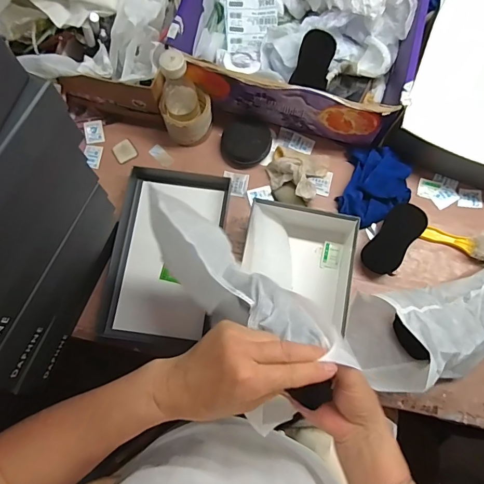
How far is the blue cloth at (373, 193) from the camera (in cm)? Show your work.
Opposite edges: (363, 149), (363, 229)
True size ≈ 14.4 cm
Size in the image = 229 - 149 = 80 px
Focal length ≈ 390 px
Distance from the camera = focal length · true size / size in the image = 390 · 14.4 / 80 = 70.2 cm
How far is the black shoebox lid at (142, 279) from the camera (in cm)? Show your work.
Opposite edges: (179, 171), (150, 355)
True size ≈ 32.4 cm
Size in the image = √((179 - 150)² + (355 - 171)²) = 186 px
Distance from the camera = focal length · true size / size in the image = 390 · 32.4 / 186 = 67.9 cm
